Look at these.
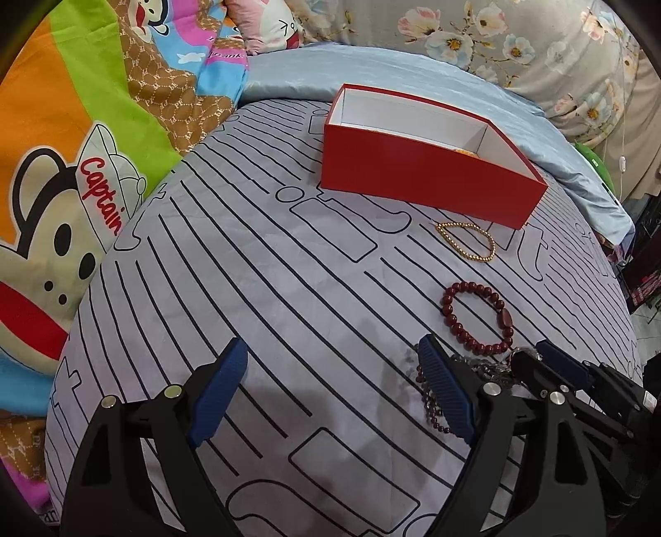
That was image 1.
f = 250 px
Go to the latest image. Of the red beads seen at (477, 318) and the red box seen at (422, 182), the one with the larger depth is the red box.
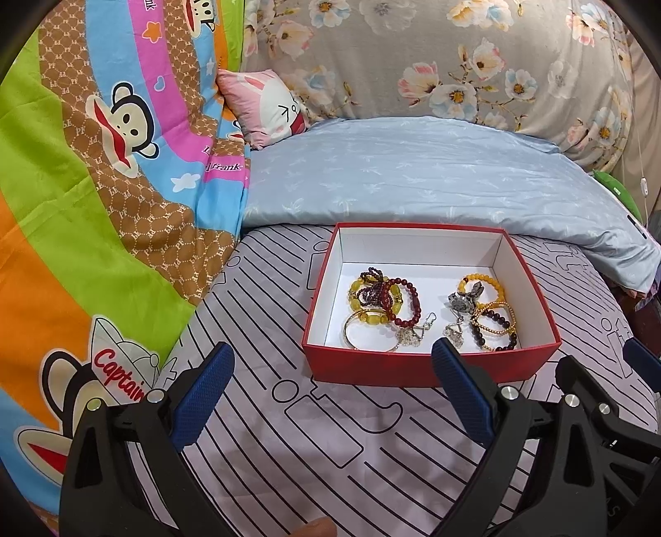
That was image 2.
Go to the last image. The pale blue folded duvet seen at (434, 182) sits 47 cm from the camera.
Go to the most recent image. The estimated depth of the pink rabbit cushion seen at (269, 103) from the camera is 76 cm.
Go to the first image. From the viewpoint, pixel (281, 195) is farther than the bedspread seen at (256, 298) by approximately 6 cm.
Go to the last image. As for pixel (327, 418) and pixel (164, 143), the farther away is pixel (164, 143).
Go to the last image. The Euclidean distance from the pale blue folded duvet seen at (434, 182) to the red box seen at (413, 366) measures 41 cm.
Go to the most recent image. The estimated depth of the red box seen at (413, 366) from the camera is 18 cm.
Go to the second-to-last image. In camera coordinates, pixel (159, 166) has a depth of 23 cm.
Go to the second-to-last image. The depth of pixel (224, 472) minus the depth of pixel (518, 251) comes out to -11 cm.
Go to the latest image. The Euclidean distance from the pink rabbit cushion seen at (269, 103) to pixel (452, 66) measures 75 cm.
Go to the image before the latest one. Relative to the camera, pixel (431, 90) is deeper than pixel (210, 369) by 37 cm.
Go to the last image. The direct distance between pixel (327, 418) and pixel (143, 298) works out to 26 cm.
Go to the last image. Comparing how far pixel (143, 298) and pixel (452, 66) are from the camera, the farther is pixel (452, 66).
